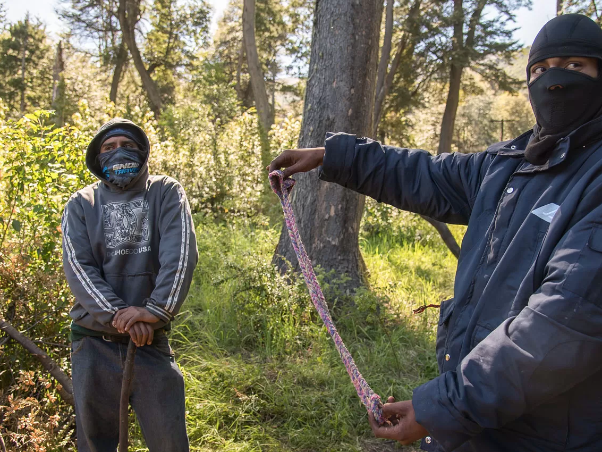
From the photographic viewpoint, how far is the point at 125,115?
16.9m

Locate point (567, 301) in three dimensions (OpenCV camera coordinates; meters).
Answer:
(0.77, 0.22, 1.54)

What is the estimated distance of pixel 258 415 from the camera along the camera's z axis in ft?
13.8

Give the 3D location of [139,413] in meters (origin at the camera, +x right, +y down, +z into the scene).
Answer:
(-0.92, 1.06, 3.04)

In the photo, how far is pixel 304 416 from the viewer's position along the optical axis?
424 cm

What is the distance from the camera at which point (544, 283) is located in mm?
1624

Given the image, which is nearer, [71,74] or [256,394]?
[256,394]

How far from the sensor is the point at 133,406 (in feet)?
9.99

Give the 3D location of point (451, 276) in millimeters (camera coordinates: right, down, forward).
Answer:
(2251, 751, 8007)

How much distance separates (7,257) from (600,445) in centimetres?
415

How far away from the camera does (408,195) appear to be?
2.54 m

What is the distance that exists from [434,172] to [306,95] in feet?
12.8

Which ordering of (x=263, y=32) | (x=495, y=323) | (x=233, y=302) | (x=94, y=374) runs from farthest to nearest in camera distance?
1. (x=263, y=32)
2. (x=233, y=302)
3. (x=94, y=374)
4. (x=495, y=323)

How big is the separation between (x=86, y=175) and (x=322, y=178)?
305 cm

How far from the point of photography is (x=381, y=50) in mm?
16905

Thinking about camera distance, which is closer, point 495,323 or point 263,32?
point 495,323

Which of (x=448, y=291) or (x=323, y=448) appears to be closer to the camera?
(x=323, y=448)

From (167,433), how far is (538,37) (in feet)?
8.81

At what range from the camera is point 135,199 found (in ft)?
10.8

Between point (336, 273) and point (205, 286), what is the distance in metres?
1.52

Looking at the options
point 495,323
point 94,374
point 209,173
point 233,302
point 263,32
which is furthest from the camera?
point 263,32

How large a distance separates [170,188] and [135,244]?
1.39 ft

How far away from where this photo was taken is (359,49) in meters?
5.95
